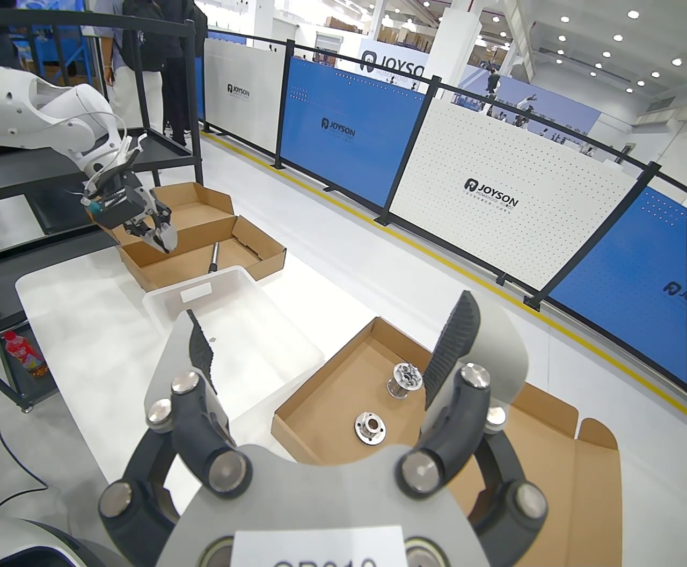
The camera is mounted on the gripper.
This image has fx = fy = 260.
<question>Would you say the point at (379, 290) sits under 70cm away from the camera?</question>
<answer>Nope</answer>
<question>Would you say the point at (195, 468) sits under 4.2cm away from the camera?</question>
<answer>Nope</answer>
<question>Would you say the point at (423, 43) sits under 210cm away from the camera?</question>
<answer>Nope</answer>
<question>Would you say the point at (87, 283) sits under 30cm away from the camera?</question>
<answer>Nope</answer>
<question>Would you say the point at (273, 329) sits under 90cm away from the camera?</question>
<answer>Yep</answer>
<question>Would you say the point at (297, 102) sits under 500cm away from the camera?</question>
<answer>Yep</answer>
